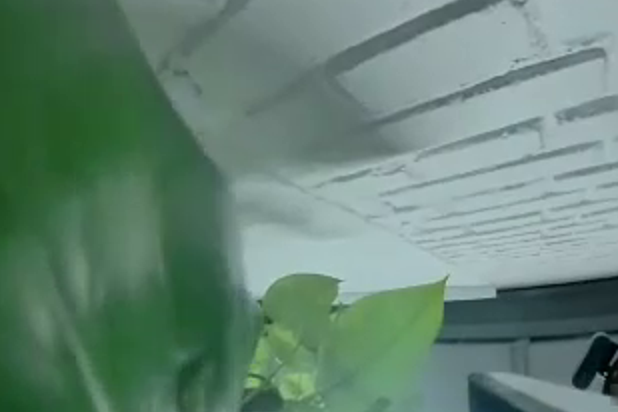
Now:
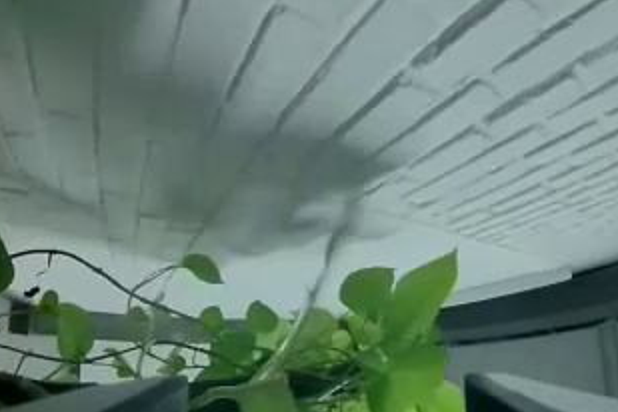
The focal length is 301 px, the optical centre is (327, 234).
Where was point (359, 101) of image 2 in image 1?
[411, 4]
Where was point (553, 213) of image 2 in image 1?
[523, 241]
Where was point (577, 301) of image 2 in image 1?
[491, 316]
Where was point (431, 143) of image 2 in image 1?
[468, 127]
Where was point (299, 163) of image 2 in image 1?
[246, 106]
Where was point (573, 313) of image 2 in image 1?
[485, 327]
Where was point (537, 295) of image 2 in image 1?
[453, 304]
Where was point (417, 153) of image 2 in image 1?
[440, 137]
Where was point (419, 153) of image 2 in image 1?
[442, 138]
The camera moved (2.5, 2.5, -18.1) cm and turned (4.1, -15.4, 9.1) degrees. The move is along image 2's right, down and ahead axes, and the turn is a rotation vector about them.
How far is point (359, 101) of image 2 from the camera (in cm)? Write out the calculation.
Match in image 1: (411, 4)
Lens distortion: too large to triangulate
Estimated depth ≈ 30.5 cm
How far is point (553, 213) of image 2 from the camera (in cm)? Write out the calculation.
Match in image 1: (523, 241)
Lens distortion: too large to triangulate
Estimated depth ≈ 65.2 cm
